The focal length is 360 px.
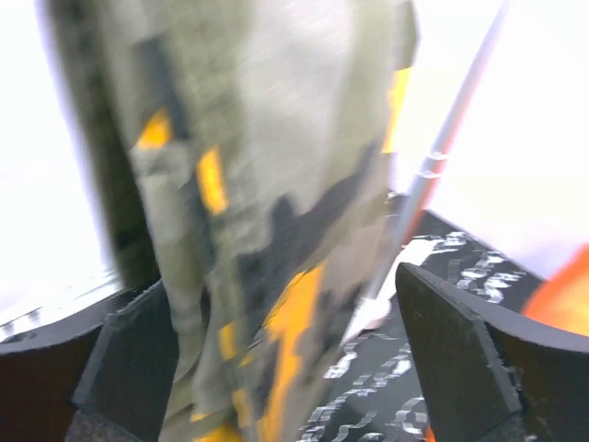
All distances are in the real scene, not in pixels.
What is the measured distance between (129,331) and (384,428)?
415 mm

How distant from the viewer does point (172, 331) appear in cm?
12.2

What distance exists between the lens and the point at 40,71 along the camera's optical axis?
1.255ft

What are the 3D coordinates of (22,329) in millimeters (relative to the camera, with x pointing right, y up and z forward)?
(-366, -138, 473)

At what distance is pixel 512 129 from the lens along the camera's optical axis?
1.886 feet

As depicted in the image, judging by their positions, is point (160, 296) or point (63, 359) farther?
point (160, 296)

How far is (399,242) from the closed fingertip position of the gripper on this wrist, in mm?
304

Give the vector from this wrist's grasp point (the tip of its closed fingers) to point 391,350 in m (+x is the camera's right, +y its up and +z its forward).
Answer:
(0.131, -0.154, 0.349)

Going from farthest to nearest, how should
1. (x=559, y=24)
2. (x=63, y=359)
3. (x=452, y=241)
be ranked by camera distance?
(x=452, y=241) > (x=559, y=24) > (x=63, y=359)

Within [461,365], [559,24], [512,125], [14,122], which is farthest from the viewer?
[512,125]

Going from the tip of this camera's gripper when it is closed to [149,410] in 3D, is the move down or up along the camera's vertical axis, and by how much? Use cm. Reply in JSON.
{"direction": "down", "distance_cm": 3.6}

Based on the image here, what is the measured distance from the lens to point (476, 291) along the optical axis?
1.956ft

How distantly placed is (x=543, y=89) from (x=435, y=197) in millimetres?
266

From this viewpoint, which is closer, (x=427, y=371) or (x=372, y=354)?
(x=427, y=371)

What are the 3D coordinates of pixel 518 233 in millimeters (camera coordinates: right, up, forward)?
(394, -15, 639)

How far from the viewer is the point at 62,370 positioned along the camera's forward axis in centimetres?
6.7

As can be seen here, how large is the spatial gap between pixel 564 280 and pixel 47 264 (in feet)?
2.260

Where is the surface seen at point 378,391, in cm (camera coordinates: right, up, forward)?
(10.2, -21.0, 45.2)

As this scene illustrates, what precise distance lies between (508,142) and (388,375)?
0.419 metres

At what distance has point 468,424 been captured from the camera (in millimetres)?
87

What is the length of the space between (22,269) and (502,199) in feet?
2.507

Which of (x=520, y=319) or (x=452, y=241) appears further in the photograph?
(x=452, y=241)

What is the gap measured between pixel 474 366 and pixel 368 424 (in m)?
0.394

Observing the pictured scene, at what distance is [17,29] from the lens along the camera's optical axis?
352 millimetres

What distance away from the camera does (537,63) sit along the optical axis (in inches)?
20.18

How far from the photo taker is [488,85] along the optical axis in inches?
22.51

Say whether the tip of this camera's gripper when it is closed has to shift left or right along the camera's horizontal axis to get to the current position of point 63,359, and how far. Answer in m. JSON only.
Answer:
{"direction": "left", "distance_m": 0.043}
